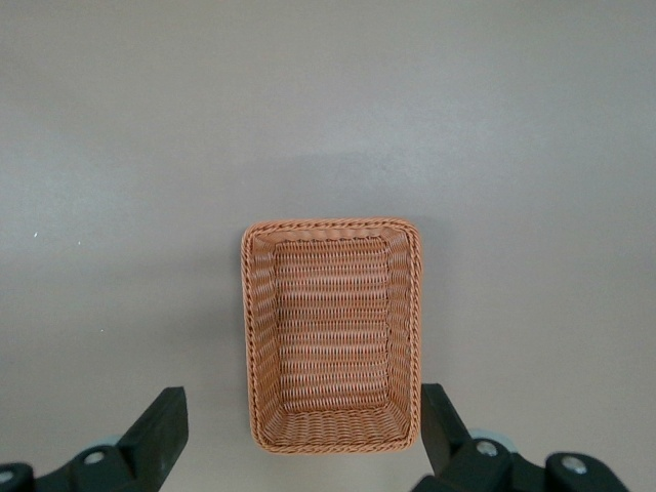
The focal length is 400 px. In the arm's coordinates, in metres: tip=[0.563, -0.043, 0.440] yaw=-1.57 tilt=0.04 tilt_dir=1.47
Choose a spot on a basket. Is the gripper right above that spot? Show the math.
Basket: pixel (333, 286)
Spot straight below the gripper: (332, 254)
Offset right in the image ~ 0.001 m
Offset up in the image ~ -0.048 m
Image right, in the arm's axes = (cos(yaw), sin(yaw)) = (cos(-1.57), sin(-1.57)) = (0.001, -1.000)
Image up, in the arm's axes = (-sin(yaw), cos(yaw)) = (1.000, 0.001)
Move = offset right * image right + offset up * image up = 0.001 * (0.001, -1.000) + (-0.048) * (1.000, 0.001) = (-0.048, -0.001) m
Goal = tip + move = (0.563, -0.043) + (-0.048, -0.001) = (0.515, -0.044) m
Distance to move = sqrt((-0.048)**2 + (-0.001)**2) = 0.048 m
Lined up (within 0.02 m)? 0.048 >= 0.02, so no
